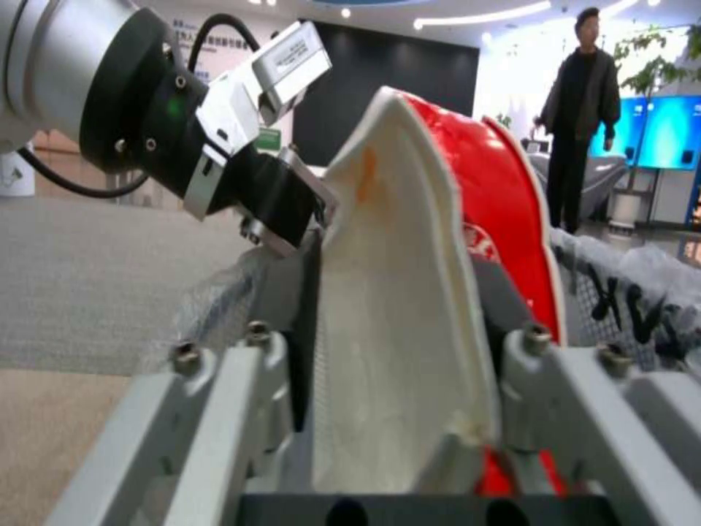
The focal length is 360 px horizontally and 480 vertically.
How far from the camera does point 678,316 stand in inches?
6.01

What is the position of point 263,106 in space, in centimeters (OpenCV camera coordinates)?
(-4.9, -6.6, 19.6)

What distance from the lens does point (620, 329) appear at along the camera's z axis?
6.77 inches

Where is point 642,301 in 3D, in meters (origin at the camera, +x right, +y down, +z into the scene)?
(0.135, 0.014, 0.161)

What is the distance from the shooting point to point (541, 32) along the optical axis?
5.00 meters

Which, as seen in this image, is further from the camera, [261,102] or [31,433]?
[31,433]

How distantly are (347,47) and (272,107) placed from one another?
18.361 ft

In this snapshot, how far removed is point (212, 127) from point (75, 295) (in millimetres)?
1337

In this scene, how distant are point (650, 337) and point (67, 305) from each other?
1.44 metres

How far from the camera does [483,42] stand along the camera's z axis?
5.19m

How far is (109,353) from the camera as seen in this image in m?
0.95

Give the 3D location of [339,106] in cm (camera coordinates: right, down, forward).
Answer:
(-18.3, -177.1, 531.6)

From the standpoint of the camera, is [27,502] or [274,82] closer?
[274,82]

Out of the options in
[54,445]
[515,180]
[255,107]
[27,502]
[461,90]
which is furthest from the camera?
[461,90]

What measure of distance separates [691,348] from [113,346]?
1.18 metres

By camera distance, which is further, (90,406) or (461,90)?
(461,90)

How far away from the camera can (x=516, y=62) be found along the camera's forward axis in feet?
16.80

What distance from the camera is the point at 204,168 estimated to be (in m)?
0.18

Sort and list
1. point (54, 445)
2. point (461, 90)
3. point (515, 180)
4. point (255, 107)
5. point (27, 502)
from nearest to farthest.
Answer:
point (515, 180), point (255, 107), point (27, 502), point (54, 445), point (461, 90)

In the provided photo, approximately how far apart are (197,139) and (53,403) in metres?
0.89

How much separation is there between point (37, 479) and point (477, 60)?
584.3cm

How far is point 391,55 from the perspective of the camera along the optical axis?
17.311 ft

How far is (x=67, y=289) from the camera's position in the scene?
121.1 centimetres
